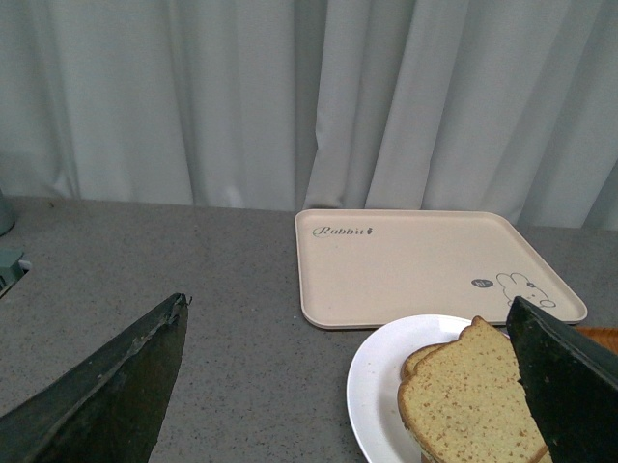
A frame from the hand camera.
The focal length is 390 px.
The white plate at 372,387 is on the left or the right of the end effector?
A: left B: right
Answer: B
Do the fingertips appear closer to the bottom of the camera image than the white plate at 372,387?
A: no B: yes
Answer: A
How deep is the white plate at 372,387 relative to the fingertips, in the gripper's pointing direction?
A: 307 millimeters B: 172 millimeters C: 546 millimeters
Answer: B
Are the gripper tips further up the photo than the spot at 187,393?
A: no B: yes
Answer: B
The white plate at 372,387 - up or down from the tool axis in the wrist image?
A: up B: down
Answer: B
